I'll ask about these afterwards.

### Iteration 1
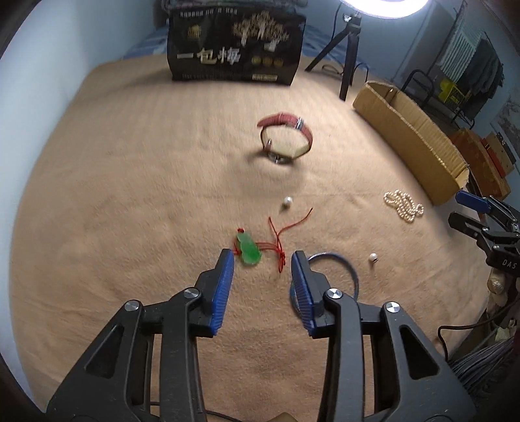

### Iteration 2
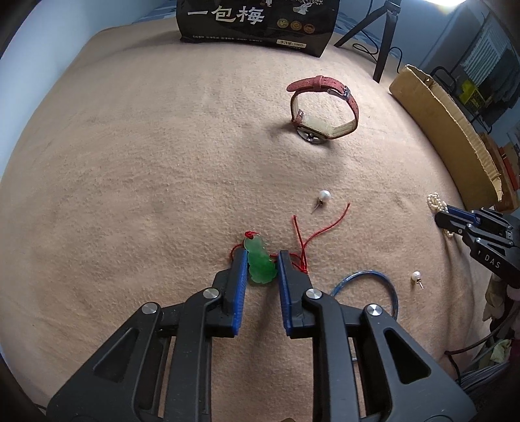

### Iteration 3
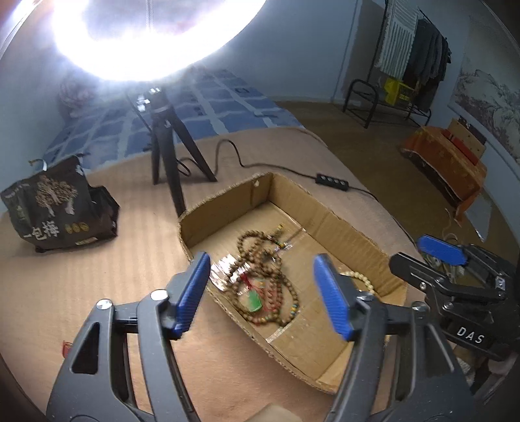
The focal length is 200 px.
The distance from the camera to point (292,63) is 133.9 centimeters.
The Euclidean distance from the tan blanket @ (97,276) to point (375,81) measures 254.8 centimeters.
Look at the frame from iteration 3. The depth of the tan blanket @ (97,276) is 20.4 centimeters.
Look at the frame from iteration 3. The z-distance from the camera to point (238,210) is 29.3 centimeters.
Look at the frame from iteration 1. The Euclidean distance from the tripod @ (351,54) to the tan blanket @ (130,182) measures 44.3 centimeters.
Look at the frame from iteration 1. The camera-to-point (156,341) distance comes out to 12.1 centimeters.
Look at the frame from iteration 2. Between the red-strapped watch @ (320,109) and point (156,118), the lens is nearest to point (156,118).
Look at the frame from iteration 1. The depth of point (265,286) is 16.0 centimeters.
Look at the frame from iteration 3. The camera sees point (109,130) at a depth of 48.9 centimeters.
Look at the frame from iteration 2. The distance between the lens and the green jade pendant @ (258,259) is 11.6 centimeters.
